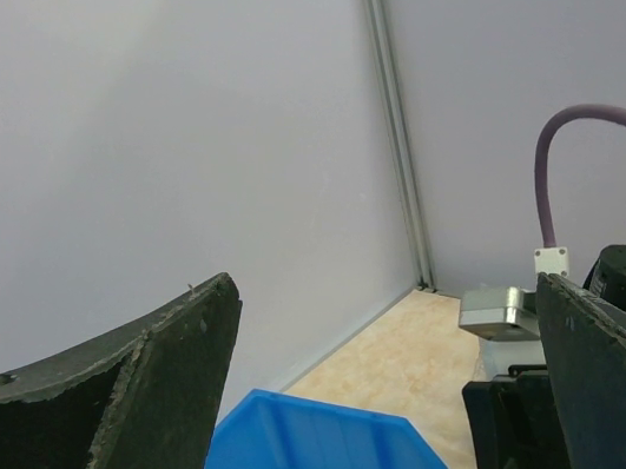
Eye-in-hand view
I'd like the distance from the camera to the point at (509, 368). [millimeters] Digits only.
316
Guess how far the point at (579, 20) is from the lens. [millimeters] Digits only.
651
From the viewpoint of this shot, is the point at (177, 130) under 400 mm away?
no
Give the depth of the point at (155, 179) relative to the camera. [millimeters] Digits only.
673
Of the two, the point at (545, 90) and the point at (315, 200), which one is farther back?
point at (315, 200)
